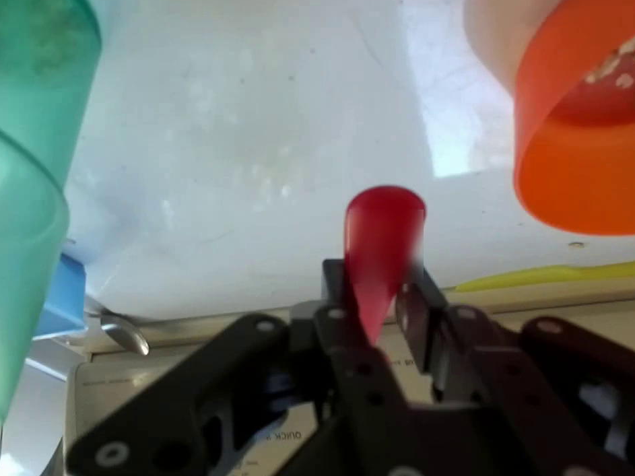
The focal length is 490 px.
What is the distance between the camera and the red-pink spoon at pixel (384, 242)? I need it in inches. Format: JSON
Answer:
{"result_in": 5.8}
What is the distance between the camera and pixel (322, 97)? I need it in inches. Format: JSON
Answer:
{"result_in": 8.2}
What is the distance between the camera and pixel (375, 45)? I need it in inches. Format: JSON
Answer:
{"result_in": 7.4}
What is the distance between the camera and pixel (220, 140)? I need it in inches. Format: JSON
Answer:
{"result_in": 9.0}
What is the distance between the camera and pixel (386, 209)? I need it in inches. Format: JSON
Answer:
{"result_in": 5.6}
